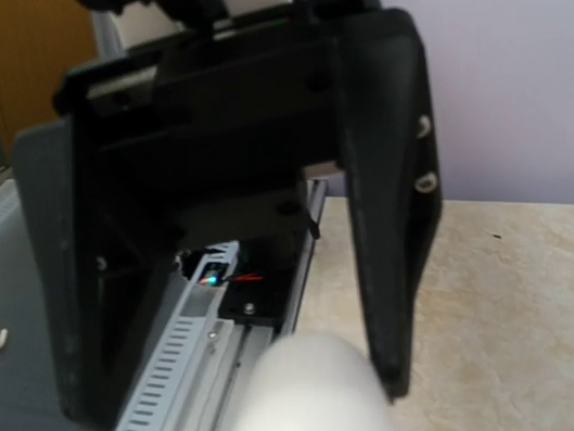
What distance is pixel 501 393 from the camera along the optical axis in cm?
45.1

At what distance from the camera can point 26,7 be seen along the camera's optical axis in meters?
1.103

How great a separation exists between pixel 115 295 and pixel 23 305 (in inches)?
20.15

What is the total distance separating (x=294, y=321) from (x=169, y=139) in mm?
424

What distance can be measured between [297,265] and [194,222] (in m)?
0.461

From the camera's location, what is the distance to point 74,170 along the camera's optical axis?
135mm

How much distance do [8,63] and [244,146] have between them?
124.6cm

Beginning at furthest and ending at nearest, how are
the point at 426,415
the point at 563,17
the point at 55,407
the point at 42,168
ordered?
1. the point at 563,17
2. the point at 55,407
3. the point at 426,415
4. the point at 42,168

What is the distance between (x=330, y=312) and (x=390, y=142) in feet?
1.530

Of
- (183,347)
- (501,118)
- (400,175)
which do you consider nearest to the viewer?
(400,175)

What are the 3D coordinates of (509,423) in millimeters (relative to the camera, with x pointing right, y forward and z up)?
(184, 423, -173)

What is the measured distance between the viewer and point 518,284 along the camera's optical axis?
0.576m

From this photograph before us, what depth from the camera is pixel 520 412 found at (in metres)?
0.431

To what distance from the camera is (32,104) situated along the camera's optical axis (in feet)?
4.035

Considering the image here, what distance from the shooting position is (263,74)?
0.438ft

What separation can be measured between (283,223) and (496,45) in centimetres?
60.5

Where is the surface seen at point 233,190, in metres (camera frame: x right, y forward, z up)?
(-0.016, 0.170, 0.008)

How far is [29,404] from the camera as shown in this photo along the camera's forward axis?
472 millimetres

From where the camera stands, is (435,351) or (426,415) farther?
(435,351)

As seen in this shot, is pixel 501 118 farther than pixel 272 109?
Yes

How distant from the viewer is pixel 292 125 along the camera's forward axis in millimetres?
155

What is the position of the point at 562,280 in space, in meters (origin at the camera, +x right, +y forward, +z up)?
(0.307, 0.575, -0.073)

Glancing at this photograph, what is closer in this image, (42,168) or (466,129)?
(42,168)
